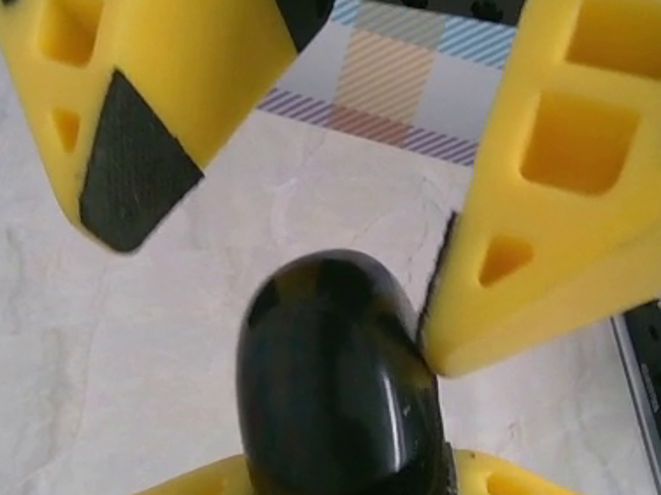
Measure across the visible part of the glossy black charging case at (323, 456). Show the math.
Actual span ≈ 2.1 cm
Endpoints: (246, 462), (448, 447)
Span in the image = √((448 − 246)² + (462 − 447)²) = 203 px
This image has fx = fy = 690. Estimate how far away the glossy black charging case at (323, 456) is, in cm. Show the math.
Depth = focal length × actual span ÷ span in the image = 690 × 2.1 ÷ 203 = 7.1 cm
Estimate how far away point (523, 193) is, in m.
0.073
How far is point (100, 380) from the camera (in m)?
0.401
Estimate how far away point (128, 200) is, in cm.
10.1
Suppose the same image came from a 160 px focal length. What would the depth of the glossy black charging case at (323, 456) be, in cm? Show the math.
Depth = focal length × actual span ÷ span in the image = 160 × 2.1 ÷ 203 = 1.7 cm
